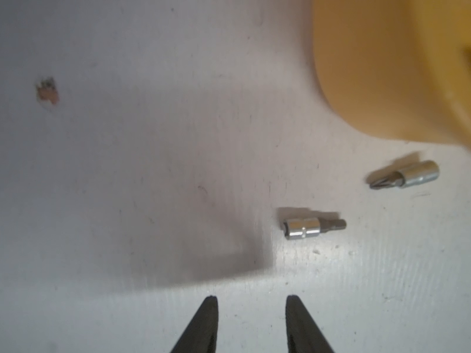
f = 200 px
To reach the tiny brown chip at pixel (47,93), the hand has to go left.
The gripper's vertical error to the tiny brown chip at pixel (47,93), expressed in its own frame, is 8 cm up.
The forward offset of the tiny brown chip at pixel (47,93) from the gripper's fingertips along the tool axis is 3 cm.
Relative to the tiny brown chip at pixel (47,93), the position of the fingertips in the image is lower.
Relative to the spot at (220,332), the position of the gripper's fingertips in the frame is higher.
